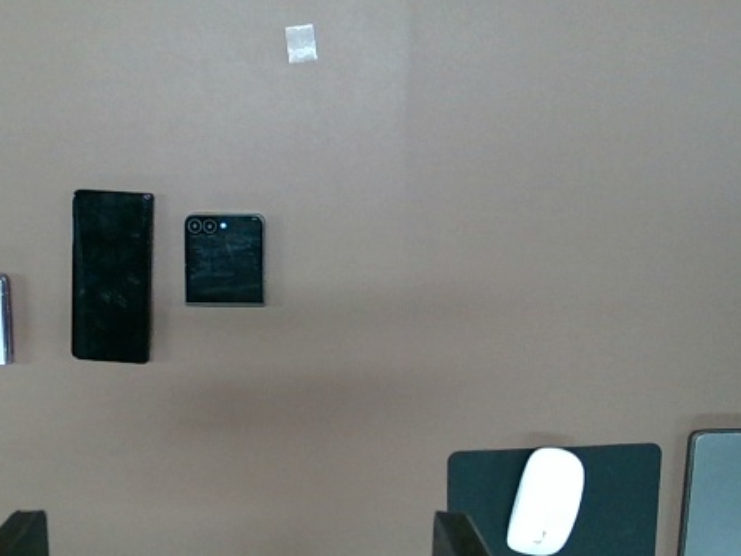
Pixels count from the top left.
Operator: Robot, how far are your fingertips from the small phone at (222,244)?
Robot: 44.0 cm
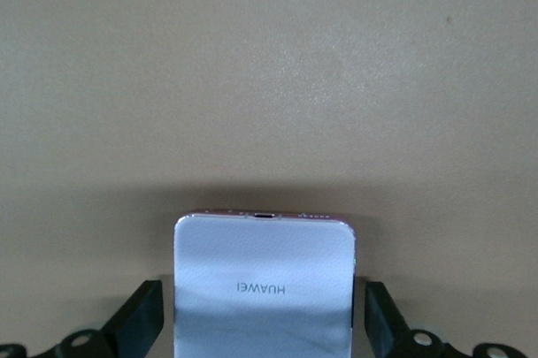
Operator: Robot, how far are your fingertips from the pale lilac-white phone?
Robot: 3.3 cm
